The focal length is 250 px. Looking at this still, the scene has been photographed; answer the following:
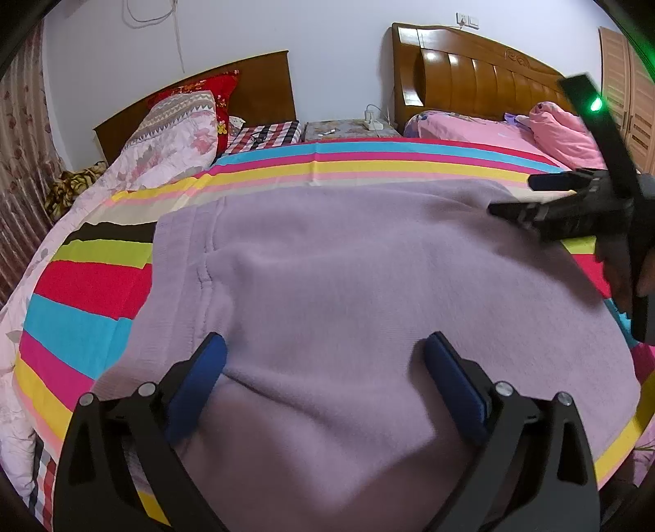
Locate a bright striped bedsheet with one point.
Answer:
(82, 311)

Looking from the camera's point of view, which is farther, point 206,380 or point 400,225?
point 400,225

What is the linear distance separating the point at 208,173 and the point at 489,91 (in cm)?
166.7

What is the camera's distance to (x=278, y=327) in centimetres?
11.2

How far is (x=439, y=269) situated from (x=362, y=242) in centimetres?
4.7

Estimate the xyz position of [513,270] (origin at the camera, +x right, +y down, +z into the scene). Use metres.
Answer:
(0.114, 0.001, 0.124)

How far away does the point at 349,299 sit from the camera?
11.9 cm

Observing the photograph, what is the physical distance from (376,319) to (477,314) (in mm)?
53

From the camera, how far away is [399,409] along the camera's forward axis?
0.08 meters

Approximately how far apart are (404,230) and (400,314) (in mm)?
64

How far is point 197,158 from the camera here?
807 mm

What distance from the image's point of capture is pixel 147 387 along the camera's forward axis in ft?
0.20

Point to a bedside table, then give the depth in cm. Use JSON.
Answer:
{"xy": [348, 127], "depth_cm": 121.0}

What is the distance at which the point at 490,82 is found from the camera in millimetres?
981

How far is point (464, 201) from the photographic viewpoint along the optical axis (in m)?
0.19

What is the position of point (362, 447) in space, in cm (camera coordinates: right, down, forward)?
(1.3, 6.6, 7.6)

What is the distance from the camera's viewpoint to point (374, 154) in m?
0.37

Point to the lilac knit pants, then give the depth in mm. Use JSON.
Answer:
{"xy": [336, 287], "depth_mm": 124}

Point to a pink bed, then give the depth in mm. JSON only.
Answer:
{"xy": [491, 131], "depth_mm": 885}

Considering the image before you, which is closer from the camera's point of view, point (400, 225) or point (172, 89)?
point (400, 225)
